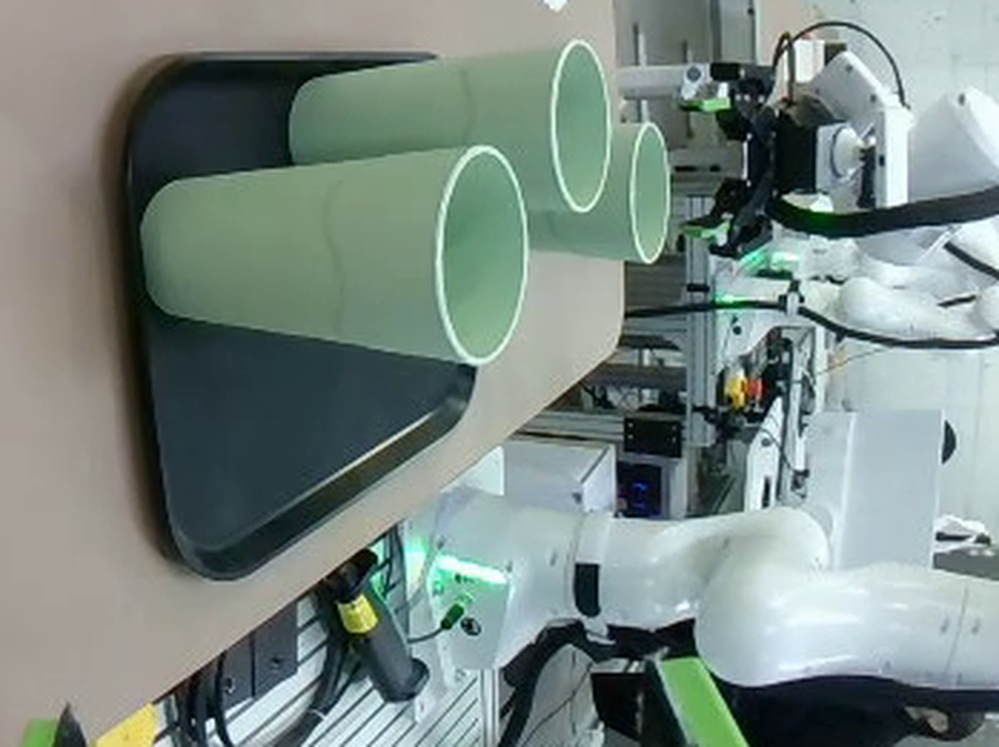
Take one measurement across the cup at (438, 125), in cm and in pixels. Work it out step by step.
Physical size: about 17.1 cm
Endpoints: (290, 125), (611, 125)
Apparent size = 611 - 290 = 321 px
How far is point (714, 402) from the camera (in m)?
2.549
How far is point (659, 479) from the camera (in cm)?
289.2
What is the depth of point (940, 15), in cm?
445.6
